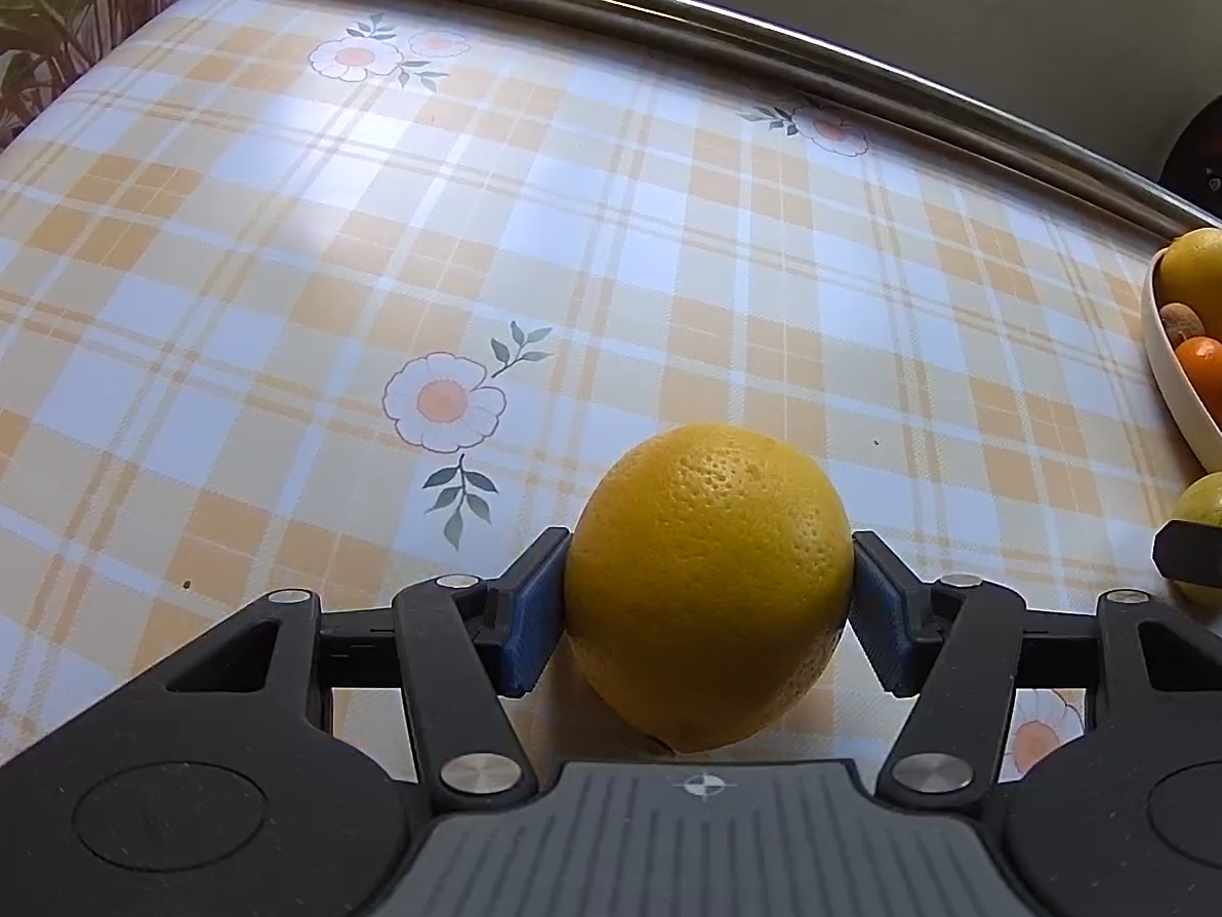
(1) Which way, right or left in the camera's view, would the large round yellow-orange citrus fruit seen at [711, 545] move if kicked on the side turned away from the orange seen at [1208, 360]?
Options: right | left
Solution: right
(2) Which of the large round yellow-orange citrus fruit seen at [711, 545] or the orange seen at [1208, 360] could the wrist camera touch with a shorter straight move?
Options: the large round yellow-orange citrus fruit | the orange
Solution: the large round yellow-orange citrus fruit
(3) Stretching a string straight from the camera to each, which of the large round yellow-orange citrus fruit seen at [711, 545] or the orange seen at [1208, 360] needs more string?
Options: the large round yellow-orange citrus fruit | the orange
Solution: the orange
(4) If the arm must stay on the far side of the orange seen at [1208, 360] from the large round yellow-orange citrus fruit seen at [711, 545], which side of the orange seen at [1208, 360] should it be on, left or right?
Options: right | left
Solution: right
